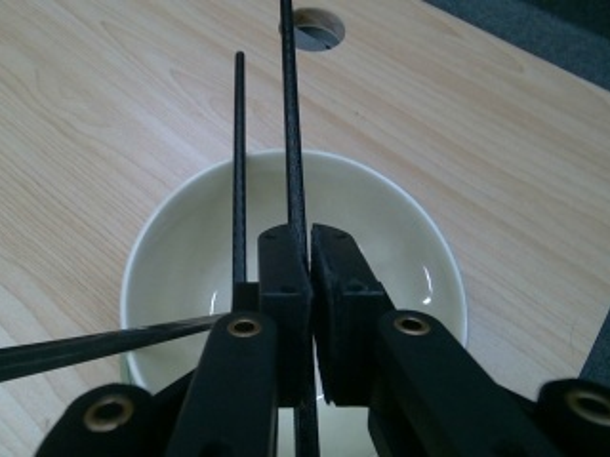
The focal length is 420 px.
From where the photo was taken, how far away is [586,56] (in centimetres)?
132.7

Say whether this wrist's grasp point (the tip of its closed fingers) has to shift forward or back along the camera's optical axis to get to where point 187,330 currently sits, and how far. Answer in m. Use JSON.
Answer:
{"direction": "forward", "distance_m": 0.032}

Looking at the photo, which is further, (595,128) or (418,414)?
(595,128)

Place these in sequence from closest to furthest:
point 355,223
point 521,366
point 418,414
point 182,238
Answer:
point 418,414 < point 182,238 < point 355,223 < point 521,366

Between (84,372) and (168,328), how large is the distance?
0.08m

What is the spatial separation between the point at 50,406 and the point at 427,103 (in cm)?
28.3

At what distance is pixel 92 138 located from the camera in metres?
0.25

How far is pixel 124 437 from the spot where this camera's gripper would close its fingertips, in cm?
6.9

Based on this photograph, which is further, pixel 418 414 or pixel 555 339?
pixel 555 339

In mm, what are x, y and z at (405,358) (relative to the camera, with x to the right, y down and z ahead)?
(15, 19, 62)

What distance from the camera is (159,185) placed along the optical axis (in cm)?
23.9

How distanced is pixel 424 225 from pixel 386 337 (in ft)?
0.34

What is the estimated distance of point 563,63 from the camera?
1301mm

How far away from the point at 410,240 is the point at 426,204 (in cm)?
8.8

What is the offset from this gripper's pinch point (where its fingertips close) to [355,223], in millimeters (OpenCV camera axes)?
(24, -9, 77)

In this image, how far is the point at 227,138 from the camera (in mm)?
260

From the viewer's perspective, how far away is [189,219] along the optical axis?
0.17 meters

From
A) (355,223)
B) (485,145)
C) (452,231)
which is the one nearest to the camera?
(355,223)

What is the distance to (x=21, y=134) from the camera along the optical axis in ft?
0.81

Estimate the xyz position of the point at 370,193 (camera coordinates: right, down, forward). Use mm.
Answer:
(27, -15, 176)

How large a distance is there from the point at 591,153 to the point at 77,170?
0.33m

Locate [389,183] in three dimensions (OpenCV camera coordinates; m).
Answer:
(0.033, -0.018, 0.169)

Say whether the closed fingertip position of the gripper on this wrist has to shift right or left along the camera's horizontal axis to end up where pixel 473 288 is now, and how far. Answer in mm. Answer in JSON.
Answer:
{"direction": "right", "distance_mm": 92}

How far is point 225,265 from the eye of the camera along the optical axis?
193 mm

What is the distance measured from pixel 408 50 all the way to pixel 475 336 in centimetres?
20.8

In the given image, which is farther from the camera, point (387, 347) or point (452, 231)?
point (452, 231)

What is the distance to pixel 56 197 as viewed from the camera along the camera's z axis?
0.750 feet
